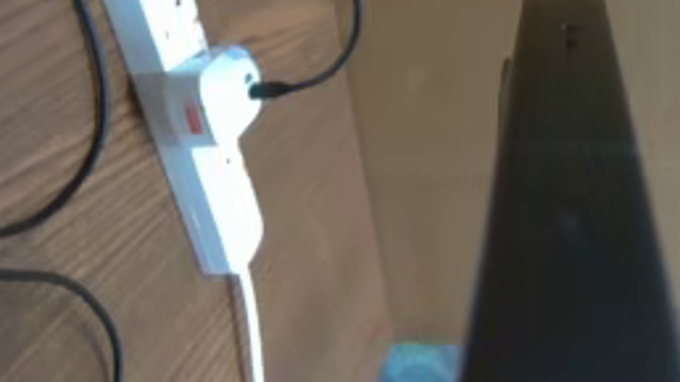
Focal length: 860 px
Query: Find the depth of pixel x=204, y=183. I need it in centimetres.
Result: 56.2 cm
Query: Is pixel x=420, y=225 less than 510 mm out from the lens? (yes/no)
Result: no
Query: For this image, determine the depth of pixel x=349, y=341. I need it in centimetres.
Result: 85.6 cm
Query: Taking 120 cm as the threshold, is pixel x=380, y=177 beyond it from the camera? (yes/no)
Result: no
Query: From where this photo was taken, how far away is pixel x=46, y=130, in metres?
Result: 0.463 m
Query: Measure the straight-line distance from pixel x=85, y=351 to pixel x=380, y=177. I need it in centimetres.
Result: 49.0 cm
